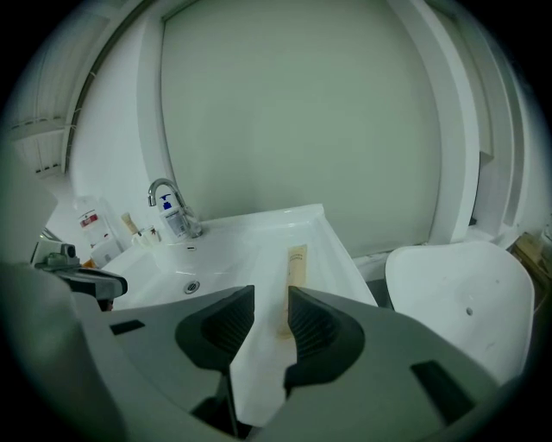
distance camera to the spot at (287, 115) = 45 cm
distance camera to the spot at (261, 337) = 15 cm
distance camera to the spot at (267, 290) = 24 cm
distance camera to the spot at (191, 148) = 53 cm
